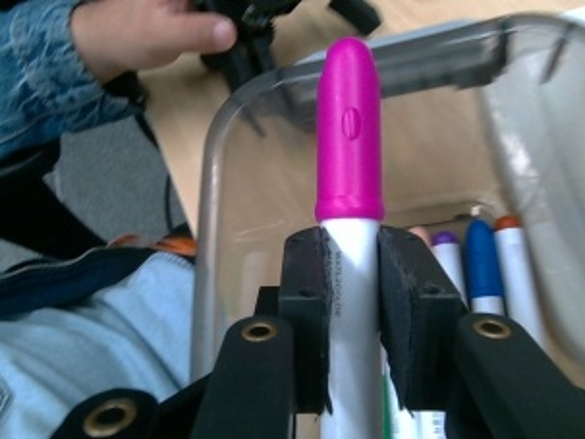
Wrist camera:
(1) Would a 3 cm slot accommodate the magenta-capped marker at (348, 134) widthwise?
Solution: yes
